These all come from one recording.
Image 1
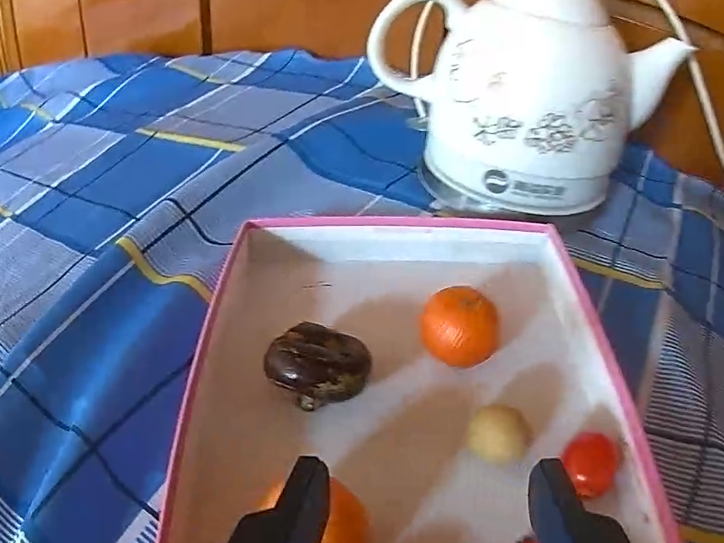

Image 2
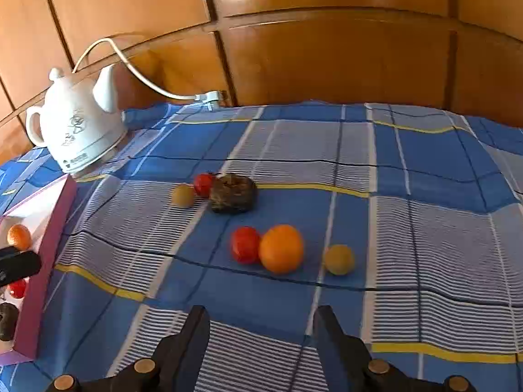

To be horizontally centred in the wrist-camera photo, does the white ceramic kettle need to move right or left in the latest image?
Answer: right
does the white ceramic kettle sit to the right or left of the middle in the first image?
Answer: right
